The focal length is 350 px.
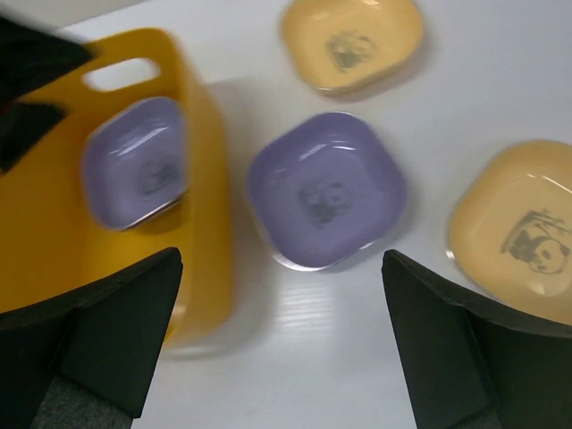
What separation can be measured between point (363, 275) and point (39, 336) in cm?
30.0

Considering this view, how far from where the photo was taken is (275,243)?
347 mm

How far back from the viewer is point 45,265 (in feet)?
1.19

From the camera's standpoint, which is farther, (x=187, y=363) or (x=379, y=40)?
(x=379, y=40)

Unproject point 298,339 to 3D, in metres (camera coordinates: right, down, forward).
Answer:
(0.004, 0.124, 0.341)

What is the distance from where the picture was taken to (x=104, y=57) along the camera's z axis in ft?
1.20

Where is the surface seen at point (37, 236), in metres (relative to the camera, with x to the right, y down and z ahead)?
(-0.267, 0.026, 0.362)

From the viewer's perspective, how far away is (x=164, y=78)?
0.40m

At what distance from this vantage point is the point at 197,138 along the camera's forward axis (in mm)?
313

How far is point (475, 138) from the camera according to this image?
1.146ft

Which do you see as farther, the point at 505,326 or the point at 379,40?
the point at 379,40

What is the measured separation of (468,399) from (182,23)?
554mm

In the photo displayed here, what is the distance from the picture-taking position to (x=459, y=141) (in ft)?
1.16

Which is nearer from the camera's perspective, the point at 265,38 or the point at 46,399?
the point at 46,399

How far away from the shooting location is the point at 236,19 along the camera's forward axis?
0.47m

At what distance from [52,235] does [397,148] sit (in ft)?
1.25

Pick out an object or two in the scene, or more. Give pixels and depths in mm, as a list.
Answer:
- lilac plate (323, 189): 371 mm
- bin (207, 197): 317 mm

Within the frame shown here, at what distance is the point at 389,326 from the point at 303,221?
0.433 feet
